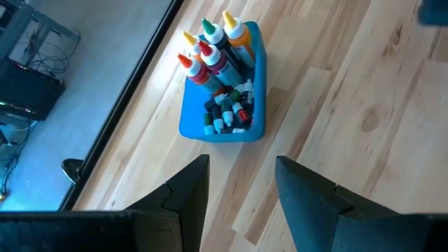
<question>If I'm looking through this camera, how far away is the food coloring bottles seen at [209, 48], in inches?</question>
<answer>13.0</answer>
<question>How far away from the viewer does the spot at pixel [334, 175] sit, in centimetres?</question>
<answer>29.8</answer>
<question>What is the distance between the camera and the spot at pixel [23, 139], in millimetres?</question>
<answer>2552</answer>
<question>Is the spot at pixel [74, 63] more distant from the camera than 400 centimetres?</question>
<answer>no</answer>
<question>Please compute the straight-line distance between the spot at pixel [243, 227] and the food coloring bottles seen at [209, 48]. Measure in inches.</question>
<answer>10.5</answer>
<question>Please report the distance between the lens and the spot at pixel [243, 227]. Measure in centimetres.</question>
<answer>33.2</answer>
